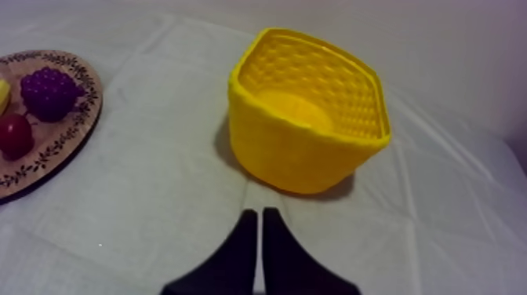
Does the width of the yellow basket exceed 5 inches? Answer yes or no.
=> yes
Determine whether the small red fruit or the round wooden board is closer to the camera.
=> the small red fruit
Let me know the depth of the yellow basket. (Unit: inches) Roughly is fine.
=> 19 inches
